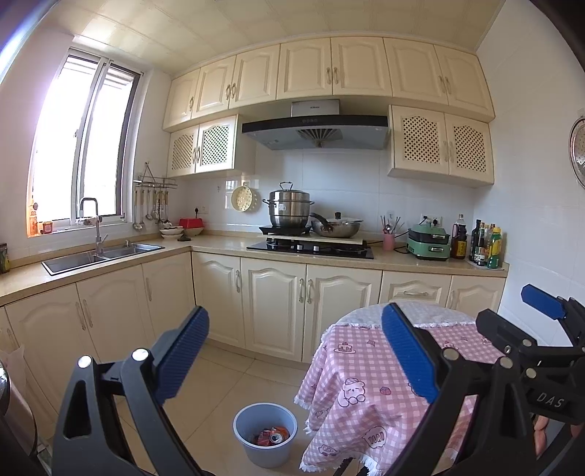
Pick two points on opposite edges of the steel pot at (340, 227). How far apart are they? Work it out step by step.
True size: about 30.7 cm
Edge pixels: (311, 225), (360, 225)
Apparent size = 360 - 311 = 49 px
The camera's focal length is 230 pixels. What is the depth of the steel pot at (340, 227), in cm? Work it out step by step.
Distance from the camera = focal length * true size / apparent size = 230 * 30.7 / 49 = 144.1 cm
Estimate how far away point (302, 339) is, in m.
1.29
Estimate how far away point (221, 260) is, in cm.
137.8
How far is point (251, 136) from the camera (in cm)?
137.1
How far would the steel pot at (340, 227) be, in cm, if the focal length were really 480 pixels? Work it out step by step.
Distance from the camera = focal length * true size / apparent size = 480 * 30.7 / 49 = 300.7 cm
